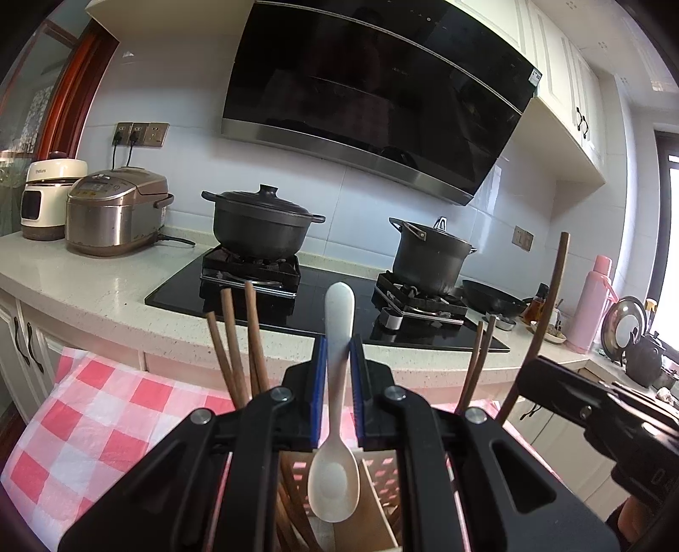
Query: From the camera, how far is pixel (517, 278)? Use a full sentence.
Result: Along the camera's viewing axis, pixel (517, 278) is 115.4 cm out.
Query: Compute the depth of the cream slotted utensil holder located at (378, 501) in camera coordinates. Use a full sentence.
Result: The distance from the camera to the cream slotted utensil holder located at (378, 501) is 11.9 cm.
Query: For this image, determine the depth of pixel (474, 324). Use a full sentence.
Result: Looking through the camera, pixel (474, 324) is about 67.7 cm away.
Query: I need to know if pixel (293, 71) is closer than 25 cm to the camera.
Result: no
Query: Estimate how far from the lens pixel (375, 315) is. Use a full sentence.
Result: In camera coordinates, pixel (375, 315) has a depth of 56.6 cm.
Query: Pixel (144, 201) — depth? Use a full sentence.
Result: The depth of pixel (144, 201) is 50.2 cm.
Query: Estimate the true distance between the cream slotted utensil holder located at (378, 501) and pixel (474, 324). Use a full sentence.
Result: Going straight from the cream slotted utensil holder located at (378, 501) to pixel (474, 324) covers 66.7 cm.
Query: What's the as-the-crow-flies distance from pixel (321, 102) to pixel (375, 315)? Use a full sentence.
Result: Going straight from pixel (321, 102) to pixel (375, 315) covers 58.9 cm.
